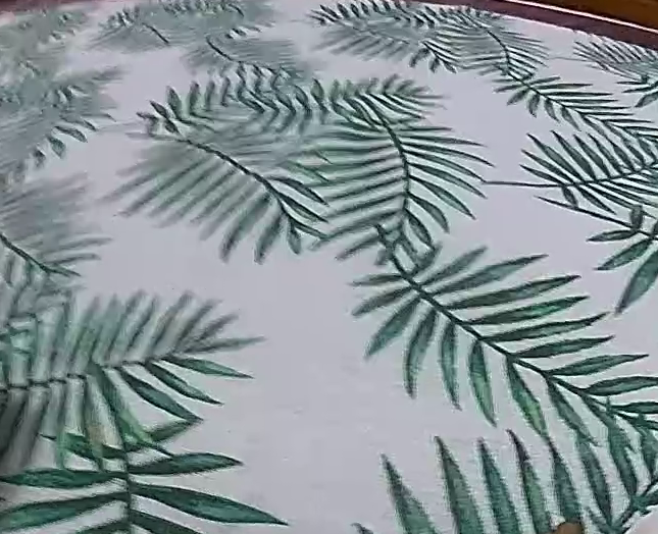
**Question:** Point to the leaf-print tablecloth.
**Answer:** (488, 260)

